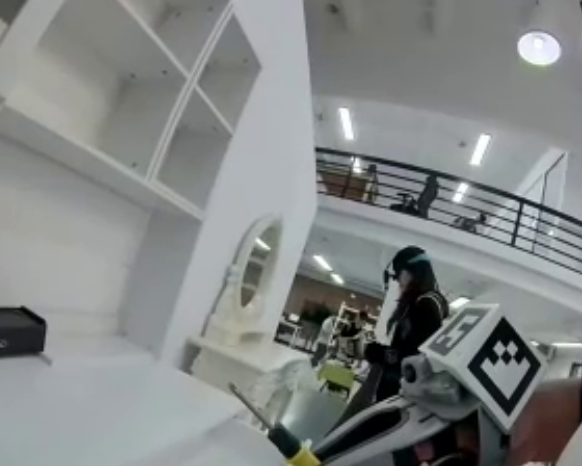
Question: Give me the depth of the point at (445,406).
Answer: 7.4 inches

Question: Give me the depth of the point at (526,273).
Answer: 144.4 inches

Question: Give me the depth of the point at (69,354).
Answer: 26.1 inches

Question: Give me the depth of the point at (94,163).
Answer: 25.8 inches

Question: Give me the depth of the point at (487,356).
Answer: 7.3 inches

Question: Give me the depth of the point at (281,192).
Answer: 82.7 inches

